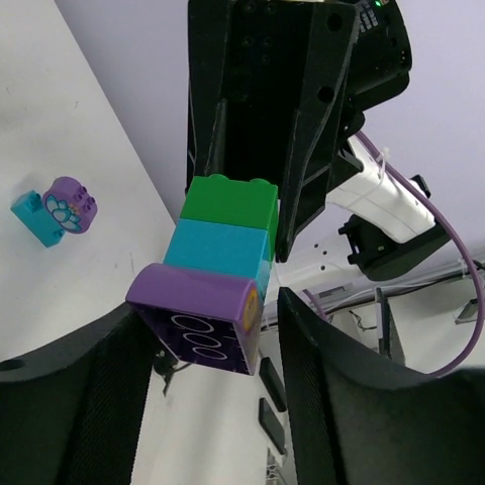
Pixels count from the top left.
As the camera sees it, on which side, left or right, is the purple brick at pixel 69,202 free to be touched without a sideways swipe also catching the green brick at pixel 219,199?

left

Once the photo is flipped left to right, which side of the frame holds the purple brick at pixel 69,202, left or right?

right

